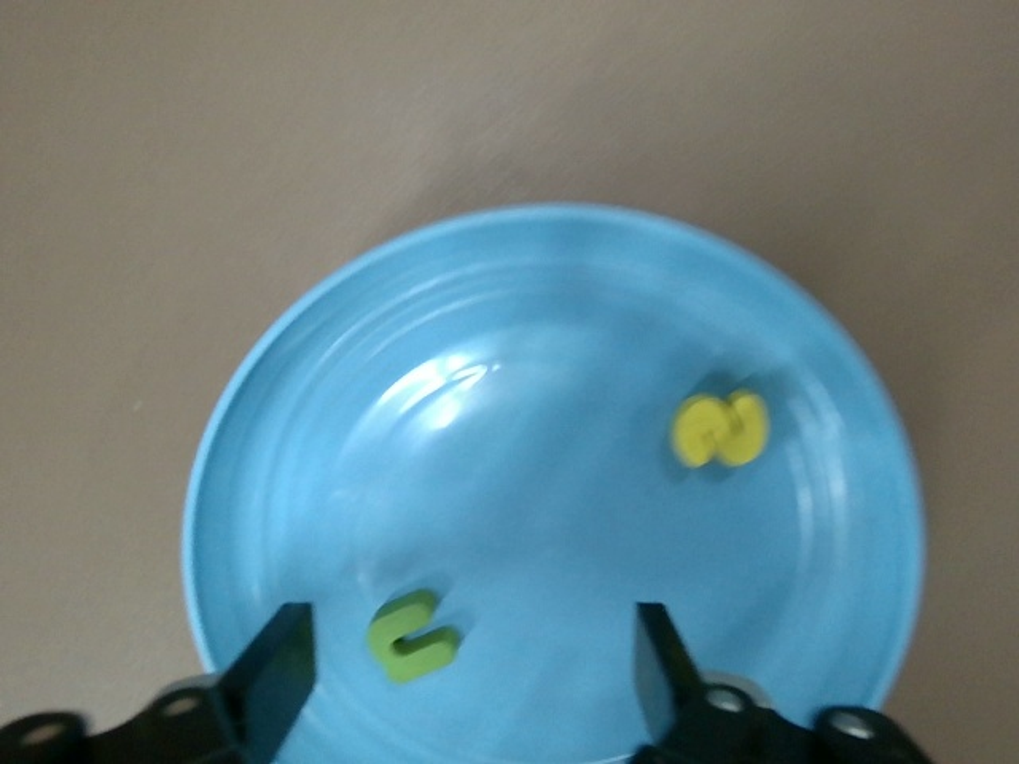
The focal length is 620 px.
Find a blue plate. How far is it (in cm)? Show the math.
Position in the image: (448, 422)
Edges: (191, 484), (916, 484)
Apparent size = 916 - 191 = 725 px
Real size: about 18.9 cm
Depth = focal length * real size / apparent size = 620 * 18.9 / 725 = 16.2 cm
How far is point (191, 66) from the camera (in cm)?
16.6
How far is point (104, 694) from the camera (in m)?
0.200
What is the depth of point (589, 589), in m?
0.186
